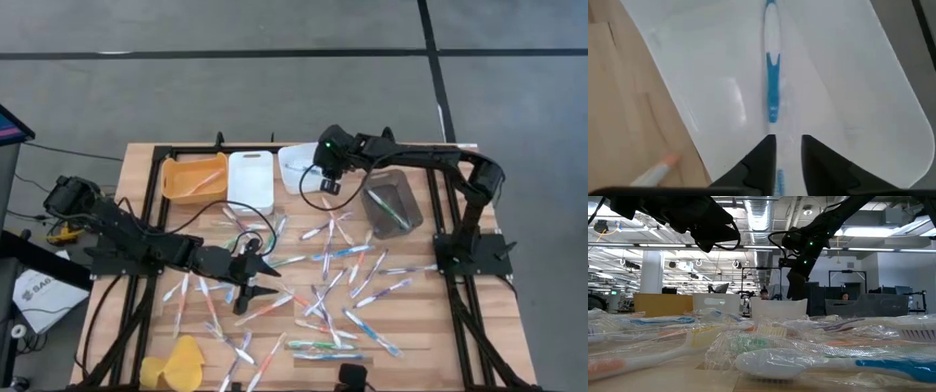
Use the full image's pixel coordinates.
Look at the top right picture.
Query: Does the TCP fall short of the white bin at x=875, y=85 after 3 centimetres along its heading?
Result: yes
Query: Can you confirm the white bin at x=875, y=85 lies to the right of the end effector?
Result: yes
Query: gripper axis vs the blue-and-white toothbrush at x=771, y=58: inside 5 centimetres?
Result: yes
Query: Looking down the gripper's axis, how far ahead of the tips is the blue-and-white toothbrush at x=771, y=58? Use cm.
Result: 10.2 centimetres
